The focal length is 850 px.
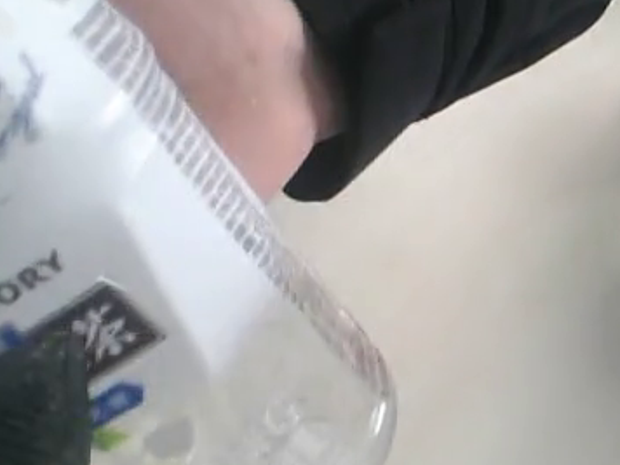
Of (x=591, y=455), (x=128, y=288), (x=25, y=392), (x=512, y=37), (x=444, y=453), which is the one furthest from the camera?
(x=591, y=455)

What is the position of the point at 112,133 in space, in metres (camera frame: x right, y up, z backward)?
(-0.027, 0.014, -0.121)

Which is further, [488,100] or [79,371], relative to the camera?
[488,100]

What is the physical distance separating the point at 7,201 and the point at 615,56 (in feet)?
1.414

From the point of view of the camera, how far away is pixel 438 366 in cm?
38.0

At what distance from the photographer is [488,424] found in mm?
400

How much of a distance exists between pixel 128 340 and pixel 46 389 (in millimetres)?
23

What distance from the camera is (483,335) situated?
399 millimetres

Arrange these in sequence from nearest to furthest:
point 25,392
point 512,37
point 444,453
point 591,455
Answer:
point 25,392 → point 512,37 → point 444,453 → point 591,455

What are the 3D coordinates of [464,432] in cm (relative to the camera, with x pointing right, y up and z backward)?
(7.0, -9.0, -38.9)

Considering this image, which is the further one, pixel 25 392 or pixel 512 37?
pixel 512 37

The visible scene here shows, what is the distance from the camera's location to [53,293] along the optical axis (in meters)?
0.124

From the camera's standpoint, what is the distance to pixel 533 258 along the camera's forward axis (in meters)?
0.424

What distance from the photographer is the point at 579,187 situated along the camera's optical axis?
45.0 centimetres

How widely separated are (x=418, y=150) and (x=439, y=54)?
0.146m

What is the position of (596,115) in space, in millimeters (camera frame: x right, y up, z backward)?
(160, 65, -463)

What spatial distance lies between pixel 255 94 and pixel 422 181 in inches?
7.80

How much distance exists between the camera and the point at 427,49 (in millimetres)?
222

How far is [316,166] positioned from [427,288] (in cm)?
15.9

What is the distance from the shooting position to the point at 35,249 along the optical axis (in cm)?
12.1

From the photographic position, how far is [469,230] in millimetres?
395

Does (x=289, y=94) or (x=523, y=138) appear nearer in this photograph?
(x=289, y=94)

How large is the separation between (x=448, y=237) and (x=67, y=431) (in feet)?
0.935
